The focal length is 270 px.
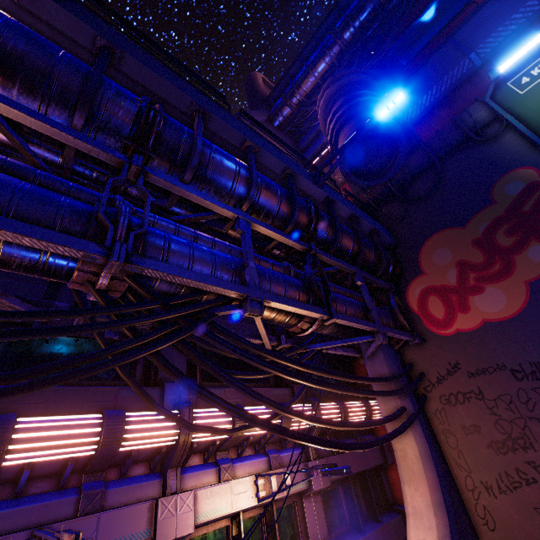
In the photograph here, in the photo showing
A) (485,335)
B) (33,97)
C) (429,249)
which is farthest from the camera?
(429,249)

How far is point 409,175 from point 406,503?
12.2 meters

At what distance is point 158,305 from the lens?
4.54 m

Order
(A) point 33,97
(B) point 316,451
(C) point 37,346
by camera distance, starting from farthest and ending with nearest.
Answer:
(B) point 316,451, (C) point 37,346, (A) point 33,97

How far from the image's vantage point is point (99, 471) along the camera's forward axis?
593 centimetres

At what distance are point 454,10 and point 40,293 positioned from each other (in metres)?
39.6

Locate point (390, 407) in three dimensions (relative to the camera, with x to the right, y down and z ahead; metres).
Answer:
(4.08, 4.68, 9.16)

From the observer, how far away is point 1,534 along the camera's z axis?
184 inches

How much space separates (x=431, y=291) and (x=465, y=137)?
6.61 m

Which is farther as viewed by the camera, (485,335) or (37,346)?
(485,335)

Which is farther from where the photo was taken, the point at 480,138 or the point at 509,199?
the point at 480,138

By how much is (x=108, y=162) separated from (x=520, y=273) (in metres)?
12.0

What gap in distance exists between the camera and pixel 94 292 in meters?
4.20

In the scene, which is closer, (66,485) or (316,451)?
(66,485)

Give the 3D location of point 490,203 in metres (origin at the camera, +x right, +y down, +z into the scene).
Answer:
(8.18, -2.46, 10.01)

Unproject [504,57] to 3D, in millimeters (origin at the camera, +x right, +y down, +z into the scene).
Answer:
(11273, -10180, 12953)

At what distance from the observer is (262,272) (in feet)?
20.8

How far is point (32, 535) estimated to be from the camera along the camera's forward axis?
15.2 feet

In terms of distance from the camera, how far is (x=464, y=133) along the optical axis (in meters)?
11.2

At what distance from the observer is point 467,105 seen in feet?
45.0

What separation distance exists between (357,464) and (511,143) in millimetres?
13520

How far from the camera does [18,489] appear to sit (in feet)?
16.3

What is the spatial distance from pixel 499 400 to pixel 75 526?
37.2 feet
